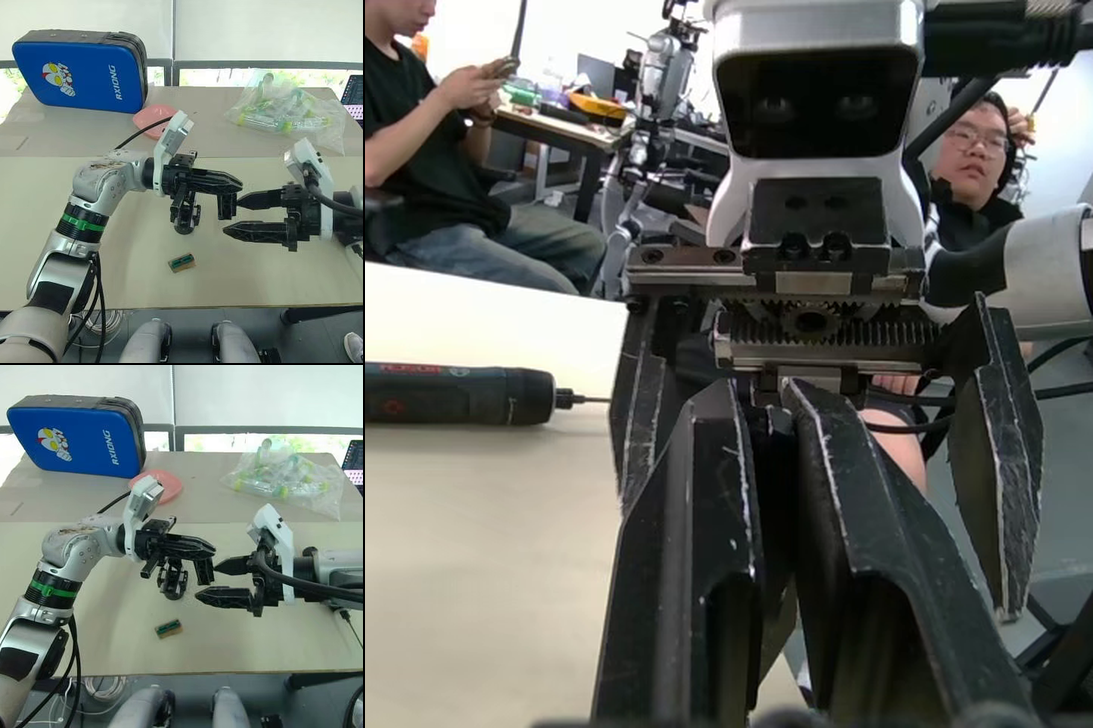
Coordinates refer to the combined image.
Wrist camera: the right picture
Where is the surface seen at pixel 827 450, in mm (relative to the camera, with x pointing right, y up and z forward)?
(11, -10, 69)

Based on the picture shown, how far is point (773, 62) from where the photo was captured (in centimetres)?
11.3

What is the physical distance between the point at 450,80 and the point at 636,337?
136.3 centimetres

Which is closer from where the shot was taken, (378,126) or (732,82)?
(732,82)

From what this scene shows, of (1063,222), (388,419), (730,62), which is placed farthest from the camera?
(388,419)

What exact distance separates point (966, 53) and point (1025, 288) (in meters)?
0.19

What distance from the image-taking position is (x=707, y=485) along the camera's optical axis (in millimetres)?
64

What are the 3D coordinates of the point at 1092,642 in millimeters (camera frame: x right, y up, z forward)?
(373, -286, 616)

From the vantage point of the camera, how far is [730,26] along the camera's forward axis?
111 mm

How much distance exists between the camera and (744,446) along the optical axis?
71 millimetres

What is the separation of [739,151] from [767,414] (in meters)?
0.08

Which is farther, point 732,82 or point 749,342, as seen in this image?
point 749,342

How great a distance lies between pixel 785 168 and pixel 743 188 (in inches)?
0.49

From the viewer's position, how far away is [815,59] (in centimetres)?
11.3

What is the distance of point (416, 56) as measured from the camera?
4.293 feet

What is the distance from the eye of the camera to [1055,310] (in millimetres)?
286

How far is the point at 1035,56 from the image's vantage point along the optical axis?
0.12 meters
